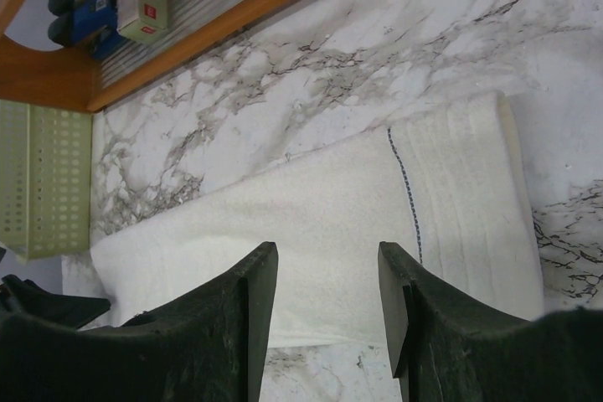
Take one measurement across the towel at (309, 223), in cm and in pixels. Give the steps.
Physical span: about 15.3 cm
Edges: (298, 158), (331, 343)
Span in the image = sqrt((331 - 298)^2 + (343 - 158)^2) = 188 px
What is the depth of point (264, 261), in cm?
11.9
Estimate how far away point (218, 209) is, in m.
0.367
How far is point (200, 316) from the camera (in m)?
0.074
